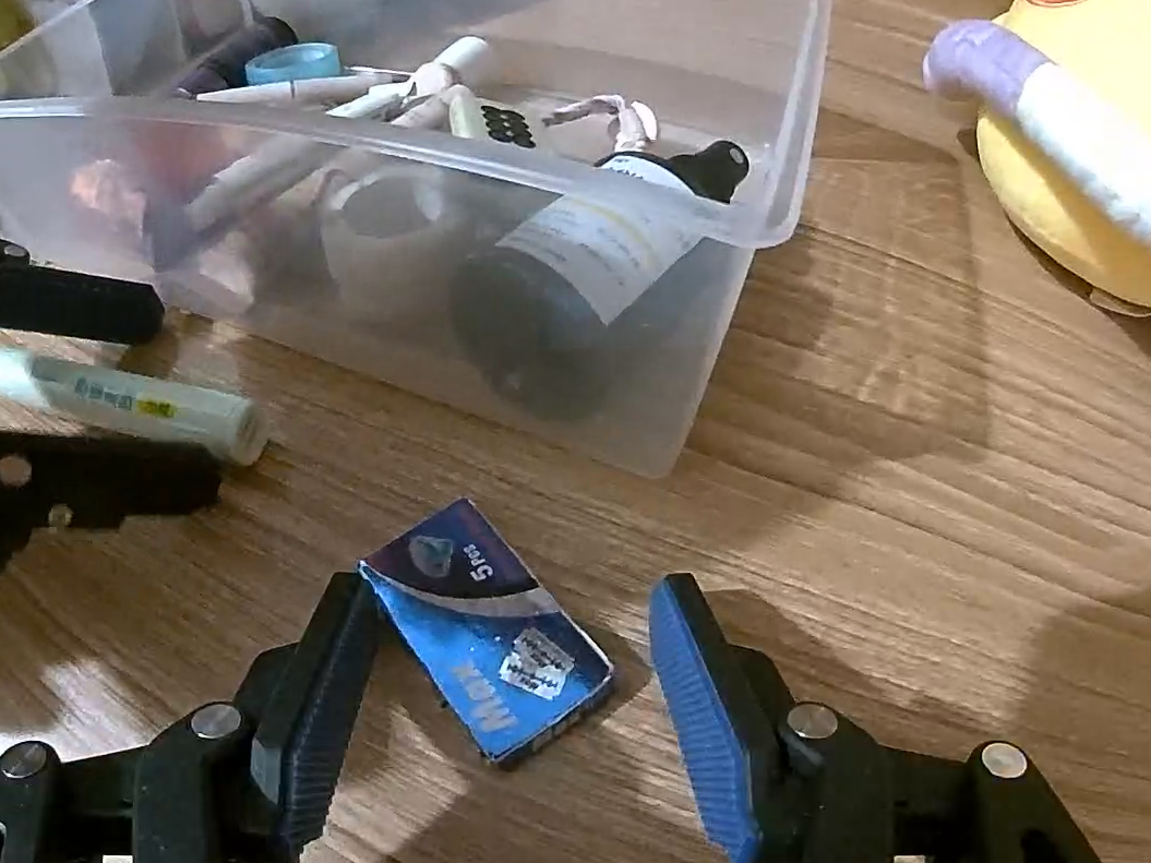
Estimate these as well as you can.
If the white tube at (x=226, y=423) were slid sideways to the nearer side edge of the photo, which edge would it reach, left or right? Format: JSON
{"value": "left"}
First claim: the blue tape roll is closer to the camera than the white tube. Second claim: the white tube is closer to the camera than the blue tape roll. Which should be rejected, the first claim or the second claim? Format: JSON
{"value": "the first claim"}
